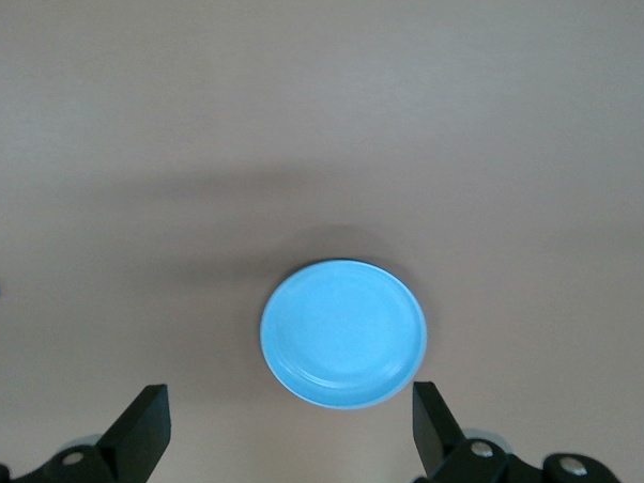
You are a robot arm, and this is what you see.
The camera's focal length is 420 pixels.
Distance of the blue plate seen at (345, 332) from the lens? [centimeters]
52 centimeters.
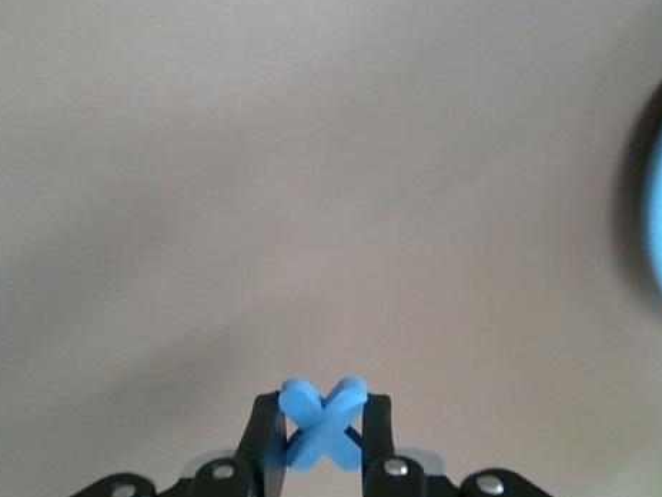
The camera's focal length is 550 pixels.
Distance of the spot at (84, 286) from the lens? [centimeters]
25 centimeters.
